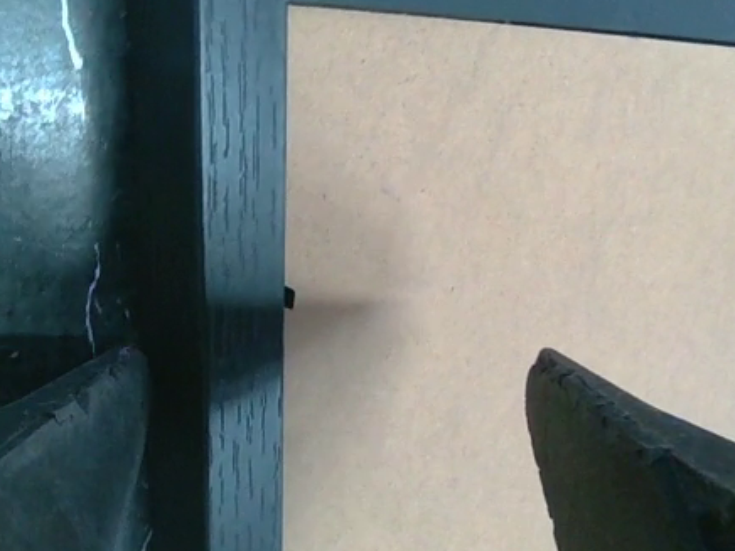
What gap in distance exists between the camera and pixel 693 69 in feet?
0.809

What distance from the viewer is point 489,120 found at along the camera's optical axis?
18.4cm

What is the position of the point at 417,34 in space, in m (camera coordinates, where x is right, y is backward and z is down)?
(0.011, -0.162, -0.054)

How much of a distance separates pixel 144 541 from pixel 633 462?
4.38 inches

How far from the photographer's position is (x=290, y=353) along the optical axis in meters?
0.158

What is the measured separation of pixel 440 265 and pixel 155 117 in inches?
3.23

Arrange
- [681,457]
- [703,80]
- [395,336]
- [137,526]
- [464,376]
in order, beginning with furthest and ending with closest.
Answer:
1. [703,80]
2. [464,376]
3. [395,336]
4. [137,526]
5. [681,457]

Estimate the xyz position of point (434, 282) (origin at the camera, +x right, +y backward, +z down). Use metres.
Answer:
(0.017, -0.184, 0.002)

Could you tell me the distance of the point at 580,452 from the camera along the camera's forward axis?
11.4cm

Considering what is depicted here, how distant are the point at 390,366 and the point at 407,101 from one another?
6.3cm

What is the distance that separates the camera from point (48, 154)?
127mm

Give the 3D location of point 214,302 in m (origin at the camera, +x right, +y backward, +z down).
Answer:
(-0.028, -0.134, 0.005)

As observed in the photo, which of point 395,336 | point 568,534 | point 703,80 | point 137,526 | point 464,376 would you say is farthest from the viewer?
point 703,80

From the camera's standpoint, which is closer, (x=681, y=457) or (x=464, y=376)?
(x=681, y=457)

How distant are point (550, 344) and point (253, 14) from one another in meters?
0.141

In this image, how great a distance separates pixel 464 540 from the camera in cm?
21.9

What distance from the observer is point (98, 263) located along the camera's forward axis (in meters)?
0.137

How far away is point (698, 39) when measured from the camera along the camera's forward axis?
9.66 inches

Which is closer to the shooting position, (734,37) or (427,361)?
(427,361)

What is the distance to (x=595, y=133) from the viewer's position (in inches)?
8.51

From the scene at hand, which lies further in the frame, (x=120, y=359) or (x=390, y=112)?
(x=390, y=112)

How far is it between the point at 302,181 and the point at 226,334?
0.035 m

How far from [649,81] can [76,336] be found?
18.6 cm
